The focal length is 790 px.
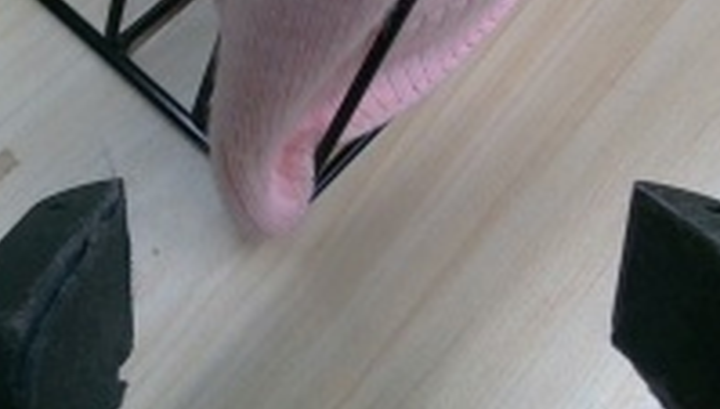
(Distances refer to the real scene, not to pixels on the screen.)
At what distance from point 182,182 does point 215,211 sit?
11 mm

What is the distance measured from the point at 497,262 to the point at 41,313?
13.8 cm

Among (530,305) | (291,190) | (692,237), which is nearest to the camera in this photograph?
(692,237)

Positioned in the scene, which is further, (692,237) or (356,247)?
(356,247)

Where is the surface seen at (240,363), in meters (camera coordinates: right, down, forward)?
(-0.028, 0.037, 0.181)

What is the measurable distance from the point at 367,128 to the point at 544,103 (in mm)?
52

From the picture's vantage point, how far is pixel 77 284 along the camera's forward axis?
0.08 meters

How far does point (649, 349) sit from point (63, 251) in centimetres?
7.2

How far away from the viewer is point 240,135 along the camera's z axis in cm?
14.2

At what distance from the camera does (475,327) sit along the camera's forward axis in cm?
18.9

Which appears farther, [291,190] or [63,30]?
[63,30]

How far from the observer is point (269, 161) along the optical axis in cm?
15.5

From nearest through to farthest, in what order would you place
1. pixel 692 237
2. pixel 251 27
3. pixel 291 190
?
1. pixel 692 237
2. pixel 251 27
3. pixel 291 190

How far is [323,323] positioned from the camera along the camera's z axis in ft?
0.61

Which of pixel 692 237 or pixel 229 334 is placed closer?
pixel 692 237

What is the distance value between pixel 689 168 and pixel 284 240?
106 millimetres

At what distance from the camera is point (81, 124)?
0.639ft

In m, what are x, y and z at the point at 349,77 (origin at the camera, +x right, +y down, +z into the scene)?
(-0.002, -0.025, 0.155)

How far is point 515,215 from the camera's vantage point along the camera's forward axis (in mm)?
199

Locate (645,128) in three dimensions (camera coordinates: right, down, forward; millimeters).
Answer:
(74, -20, 209)

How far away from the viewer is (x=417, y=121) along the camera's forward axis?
0.670 ft

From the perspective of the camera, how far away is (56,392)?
0.247 ft

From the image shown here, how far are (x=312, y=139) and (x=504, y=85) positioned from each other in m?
0.07
